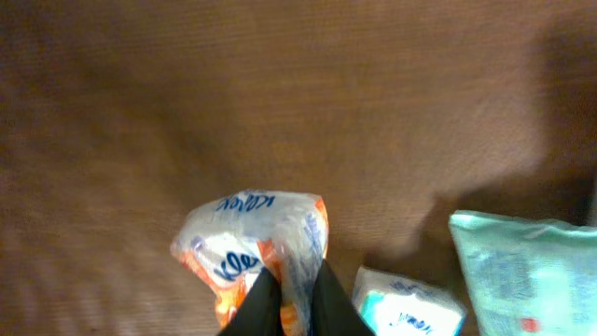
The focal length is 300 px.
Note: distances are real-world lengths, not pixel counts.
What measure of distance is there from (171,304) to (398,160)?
0.167 meters

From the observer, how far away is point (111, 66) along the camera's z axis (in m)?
0.183

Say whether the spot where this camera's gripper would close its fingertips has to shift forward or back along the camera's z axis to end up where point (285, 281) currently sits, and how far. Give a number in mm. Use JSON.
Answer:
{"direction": "back", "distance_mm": 18}

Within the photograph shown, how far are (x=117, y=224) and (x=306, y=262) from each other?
161mm

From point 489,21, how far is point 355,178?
0.363ft

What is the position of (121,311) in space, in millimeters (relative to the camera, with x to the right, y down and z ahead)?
(-117, 93, 196)

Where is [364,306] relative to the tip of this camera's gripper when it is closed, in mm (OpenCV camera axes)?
(33, 35, 55)

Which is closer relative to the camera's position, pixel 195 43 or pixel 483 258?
pixel 483 258

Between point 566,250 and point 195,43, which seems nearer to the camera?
point 566,250

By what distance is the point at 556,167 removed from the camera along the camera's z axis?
16.4 centimetres

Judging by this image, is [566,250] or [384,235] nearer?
[566,250]

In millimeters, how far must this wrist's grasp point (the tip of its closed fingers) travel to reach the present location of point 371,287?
72

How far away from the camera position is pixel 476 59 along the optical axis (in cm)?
16.3

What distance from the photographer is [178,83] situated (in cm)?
18.0

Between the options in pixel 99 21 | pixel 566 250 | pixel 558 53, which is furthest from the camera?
pixel 99 21

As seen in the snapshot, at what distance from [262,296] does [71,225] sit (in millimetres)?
188

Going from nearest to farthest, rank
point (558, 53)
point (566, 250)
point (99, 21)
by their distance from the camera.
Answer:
point (566, 250), point (558, 53), point (99, 21)

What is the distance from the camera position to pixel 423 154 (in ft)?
0.557

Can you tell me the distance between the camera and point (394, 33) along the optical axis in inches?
6.53

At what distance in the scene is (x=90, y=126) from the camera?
0.615 feet

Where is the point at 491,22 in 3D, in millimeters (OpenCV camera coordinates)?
(103, -78, 161)

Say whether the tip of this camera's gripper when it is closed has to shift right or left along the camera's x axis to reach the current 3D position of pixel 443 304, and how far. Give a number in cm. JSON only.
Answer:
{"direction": "right", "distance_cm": 7.3}

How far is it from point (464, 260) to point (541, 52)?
11.8cm

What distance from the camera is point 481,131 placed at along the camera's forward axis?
0.166 meters

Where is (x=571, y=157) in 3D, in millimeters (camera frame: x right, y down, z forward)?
(147, -6, 162)

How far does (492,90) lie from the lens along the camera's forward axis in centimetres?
16.3

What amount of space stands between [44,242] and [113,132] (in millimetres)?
89
